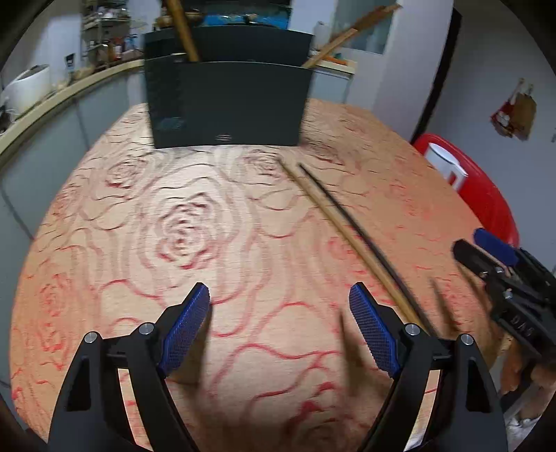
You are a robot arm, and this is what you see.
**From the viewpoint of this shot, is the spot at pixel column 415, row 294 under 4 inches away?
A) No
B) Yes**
A

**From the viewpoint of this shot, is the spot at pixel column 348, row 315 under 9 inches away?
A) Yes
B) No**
A

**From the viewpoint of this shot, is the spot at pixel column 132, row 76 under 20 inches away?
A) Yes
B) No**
B

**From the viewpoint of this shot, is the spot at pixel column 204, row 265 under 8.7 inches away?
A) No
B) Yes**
B

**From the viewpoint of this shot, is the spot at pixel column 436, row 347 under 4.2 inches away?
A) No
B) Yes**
B

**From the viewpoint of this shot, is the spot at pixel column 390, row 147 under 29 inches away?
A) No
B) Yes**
B

